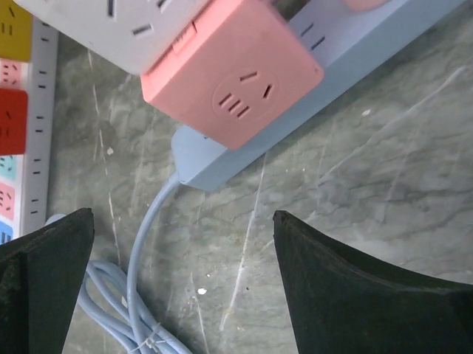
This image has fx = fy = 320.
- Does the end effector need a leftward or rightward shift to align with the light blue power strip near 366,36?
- right
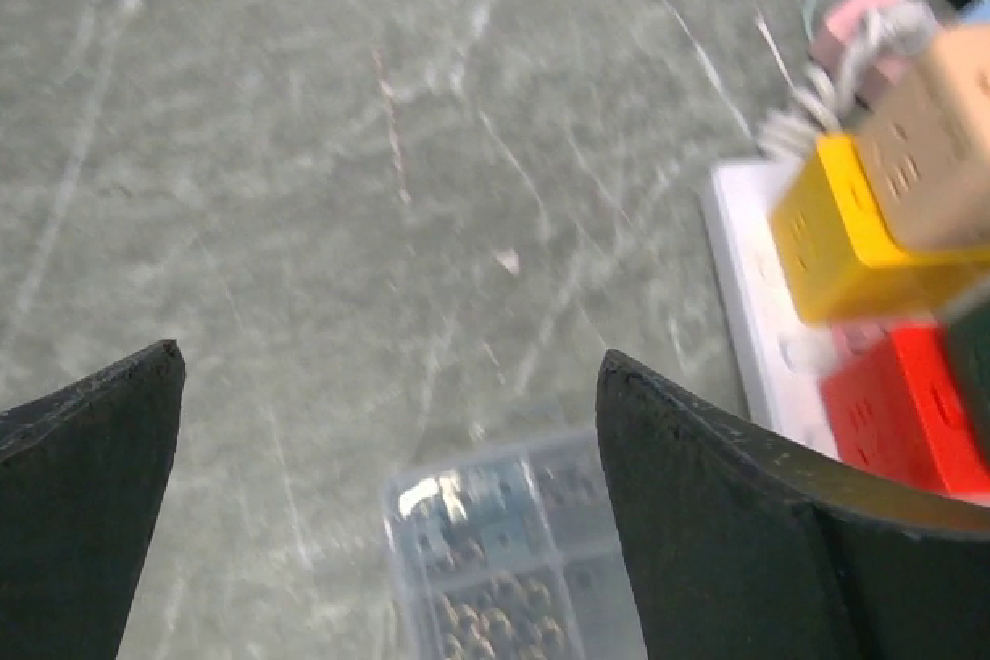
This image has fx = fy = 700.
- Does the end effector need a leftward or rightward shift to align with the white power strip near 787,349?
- right
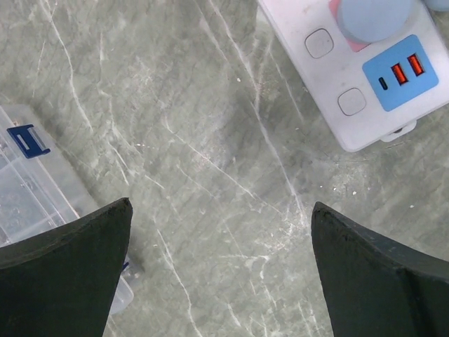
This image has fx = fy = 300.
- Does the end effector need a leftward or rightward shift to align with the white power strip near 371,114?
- right
